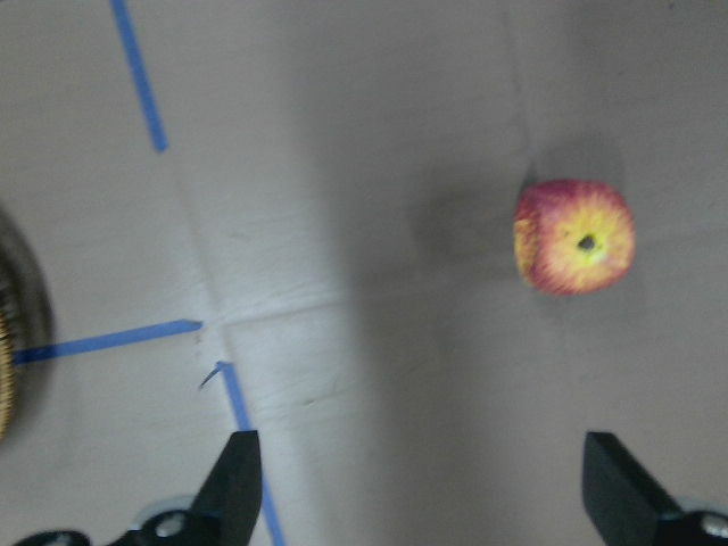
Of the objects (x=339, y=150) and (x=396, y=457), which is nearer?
(x=339, y=150)

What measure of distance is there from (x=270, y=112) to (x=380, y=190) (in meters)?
0.097

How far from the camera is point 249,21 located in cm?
36.6

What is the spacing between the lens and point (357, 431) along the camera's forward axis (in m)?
0.415

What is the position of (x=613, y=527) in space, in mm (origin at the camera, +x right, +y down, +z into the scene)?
(59, 62, 127)

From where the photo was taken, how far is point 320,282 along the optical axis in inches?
15.60

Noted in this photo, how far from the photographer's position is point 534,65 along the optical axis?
1.198 ft

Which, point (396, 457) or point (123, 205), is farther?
point (396, 457)

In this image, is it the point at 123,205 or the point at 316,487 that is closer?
the point at 123,205

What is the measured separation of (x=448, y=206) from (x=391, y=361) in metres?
0.125

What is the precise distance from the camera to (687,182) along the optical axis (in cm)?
37.4

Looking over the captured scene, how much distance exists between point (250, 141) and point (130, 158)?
0.090 metres

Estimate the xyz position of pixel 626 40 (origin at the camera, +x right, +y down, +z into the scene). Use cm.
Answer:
(17.7, -15.9, 36.0)

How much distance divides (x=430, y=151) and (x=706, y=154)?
19.5cm

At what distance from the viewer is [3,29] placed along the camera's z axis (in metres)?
0.372

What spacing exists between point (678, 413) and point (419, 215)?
25.1 cm

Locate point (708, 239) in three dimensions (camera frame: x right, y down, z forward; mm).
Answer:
(245, -24, 380)

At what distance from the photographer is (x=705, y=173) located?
0.373m

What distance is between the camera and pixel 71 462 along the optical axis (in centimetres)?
42.9

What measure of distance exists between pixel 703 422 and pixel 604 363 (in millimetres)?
92

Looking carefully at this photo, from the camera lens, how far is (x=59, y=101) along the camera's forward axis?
1.250 ft
